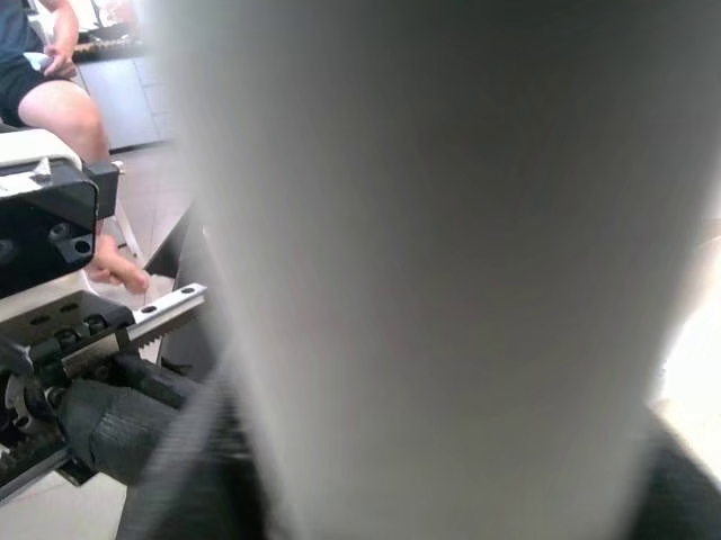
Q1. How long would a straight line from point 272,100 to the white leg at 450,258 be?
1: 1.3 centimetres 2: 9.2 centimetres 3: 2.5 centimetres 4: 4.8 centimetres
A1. 3: 2.5 centimetres

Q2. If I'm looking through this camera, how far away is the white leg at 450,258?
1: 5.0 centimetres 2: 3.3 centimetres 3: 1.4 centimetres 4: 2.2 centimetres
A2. 1: 5.0 centimetres

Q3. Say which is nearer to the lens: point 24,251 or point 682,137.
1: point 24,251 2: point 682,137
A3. 2: point 682,137

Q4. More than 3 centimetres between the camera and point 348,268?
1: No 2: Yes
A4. 2: Yes

